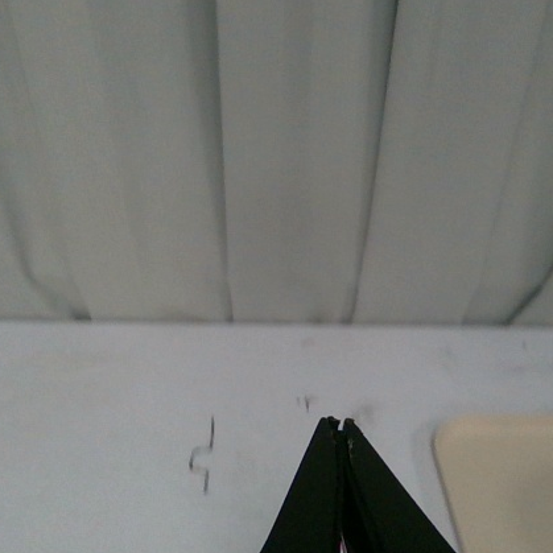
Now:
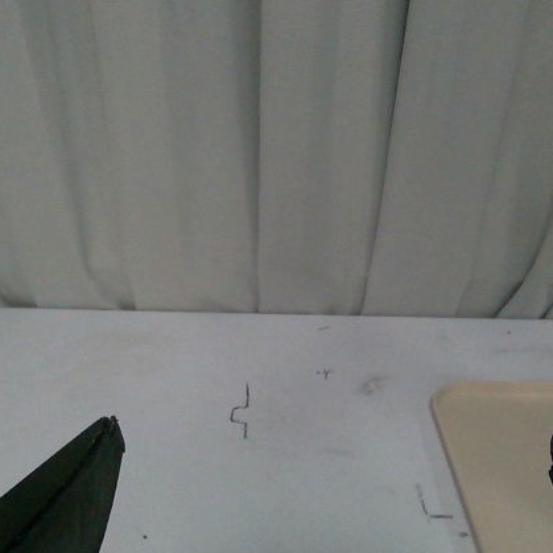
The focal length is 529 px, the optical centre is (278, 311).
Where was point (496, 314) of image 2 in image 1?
[510, 321]
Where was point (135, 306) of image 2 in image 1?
[90, 317]
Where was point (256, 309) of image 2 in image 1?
[230, 318]
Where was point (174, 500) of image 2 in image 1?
out of view
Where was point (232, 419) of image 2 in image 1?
[192, 464]
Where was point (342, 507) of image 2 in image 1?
out of view
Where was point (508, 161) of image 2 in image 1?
[530, 145]
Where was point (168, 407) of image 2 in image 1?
[115, 449]
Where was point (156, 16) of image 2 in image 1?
out of view
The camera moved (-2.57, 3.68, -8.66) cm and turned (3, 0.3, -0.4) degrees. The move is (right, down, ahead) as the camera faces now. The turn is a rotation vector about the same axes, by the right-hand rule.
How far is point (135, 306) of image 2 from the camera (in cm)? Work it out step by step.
Same point in image 1: (90, 317)
Lens distortion: small
Without the rotation = (90, 317) rotated by (-3, -0.3, 0.4) degrees = (86, 343)
Shift in x = 86 − 135 = -49 px
Pixels from centre = 86 − 278 = -192 px
Depth = (focal length × move right − pixels from centre × move ahead) ÷ shift = (529 × (-2.57) − (-192) × (-8.66)) ÷ (-49) = (-1359.53 − 1662.72) ÷ (-49) = -3022.25 ÷ (-49) = 61.7 cm
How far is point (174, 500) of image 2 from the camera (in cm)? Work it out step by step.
Same point in image 1: out of view, so can't triangulate
Depth by eye ≈ 38.9 cm
